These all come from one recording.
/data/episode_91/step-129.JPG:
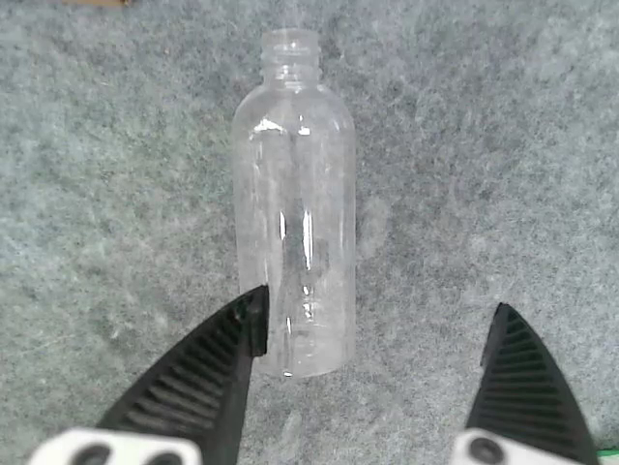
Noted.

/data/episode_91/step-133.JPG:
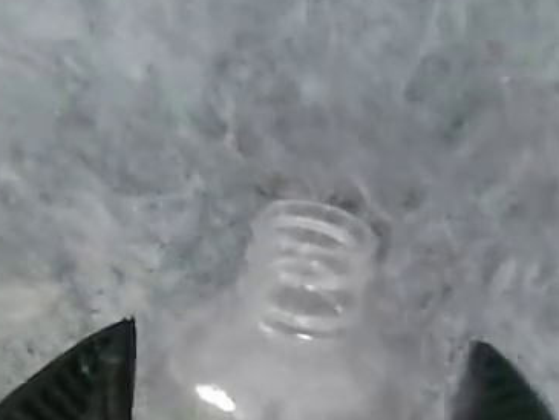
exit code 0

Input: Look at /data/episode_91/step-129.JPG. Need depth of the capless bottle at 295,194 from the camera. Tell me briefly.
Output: Estimated at 171 mm.
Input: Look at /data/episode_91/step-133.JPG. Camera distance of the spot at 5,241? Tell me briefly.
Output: Somewhere near 129 mm.
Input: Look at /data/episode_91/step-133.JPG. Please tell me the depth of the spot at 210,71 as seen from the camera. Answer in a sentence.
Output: The spot at 210,71 sits about 120 mm away.
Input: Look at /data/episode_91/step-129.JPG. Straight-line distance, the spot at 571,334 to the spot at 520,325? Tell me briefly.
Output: Somewhere around 131 mm.
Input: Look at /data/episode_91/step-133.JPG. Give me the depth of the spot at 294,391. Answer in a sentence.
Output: It's about 139 mm away.
